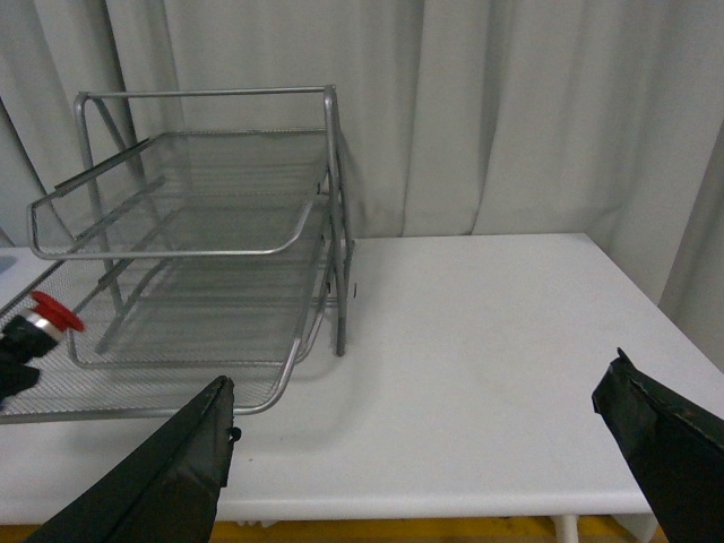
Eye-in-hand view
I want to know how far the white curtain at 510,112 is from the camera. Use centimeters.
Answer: 62.0 cm
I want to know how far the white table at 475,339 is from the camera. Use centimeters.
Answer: 52.4 cm
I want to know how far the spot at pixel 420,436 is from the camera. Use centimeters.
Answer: 41.2 cm
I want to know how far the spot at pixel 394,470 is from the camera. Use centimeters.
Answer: 38.4 cm
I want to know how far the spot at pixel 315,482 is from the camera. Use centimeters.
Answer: 37.6 cm
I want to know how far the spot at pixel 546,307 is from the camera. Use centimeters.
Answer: 57.4 cm
